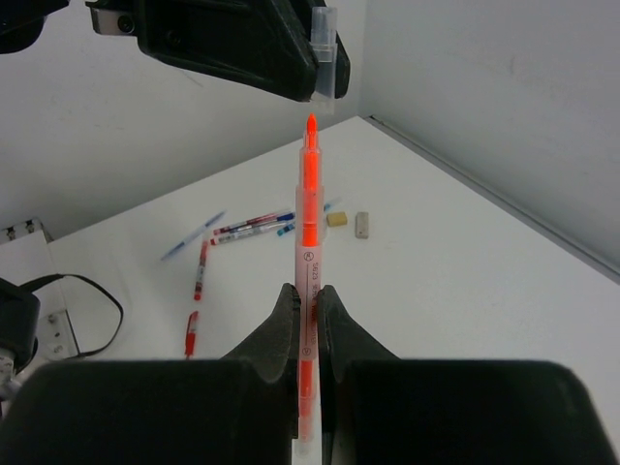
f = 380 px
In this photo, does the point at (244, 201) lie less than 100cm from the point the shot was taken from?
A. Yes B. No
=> A
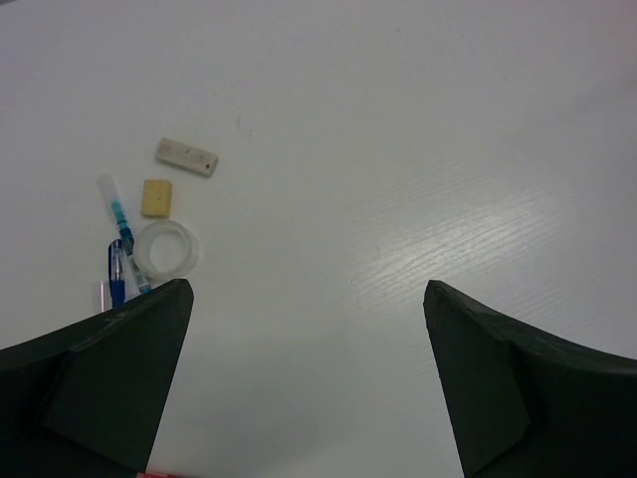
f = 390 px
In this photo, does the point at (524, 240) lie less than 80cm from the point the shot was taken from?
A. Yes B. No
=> A
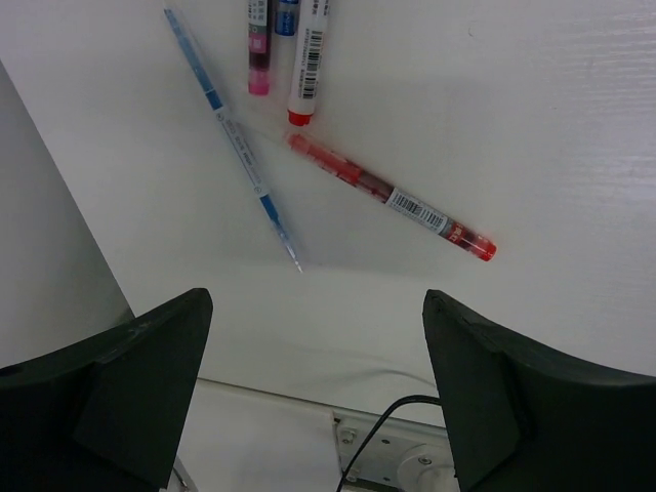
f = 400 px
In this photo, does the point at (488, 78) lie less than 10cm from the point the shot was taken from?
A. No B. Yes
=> A
